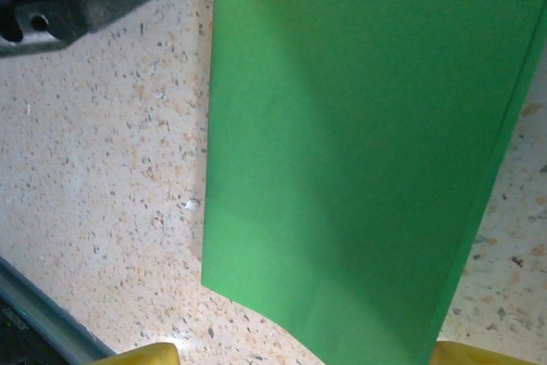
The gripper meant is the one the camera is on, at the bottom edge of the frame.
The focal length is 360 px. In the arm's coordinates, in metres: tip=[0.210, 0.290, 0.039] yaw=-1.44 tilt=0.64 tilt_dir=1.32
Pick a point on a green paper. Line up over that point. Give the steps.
Green paper: pixel (363, 118)
Going straight down, the gripper lands at: (354, 316)
Gap right in the picture ≈ 0.002 m
Gap up in the picture ≈ 0.060 m
Picture right, in the arm's axes = (cos(yaw), sin(yaw)) = (cos(-1.44), sin(-1.44)) = (0.130, -0.991)
Picture up, in the arm's axes = (-sin(yaw), cos(yaw)) = (0.991, 0.130)
Move = gap right × picture right + gap up × picture up = 0.002 × (0.130, -0.991) + 0.060 × (0.991, 0.130) = (0.060, 0.006) m
Target = tip + move = (0.210, 0.290) + (0.060, 0.006) = (0.270, 0.296) m
Distance to move = √(0.060² + 0.006²) = 0.060 m
Already lined up (within 0.02 m)? 0.060 ≥ 0.02, so no
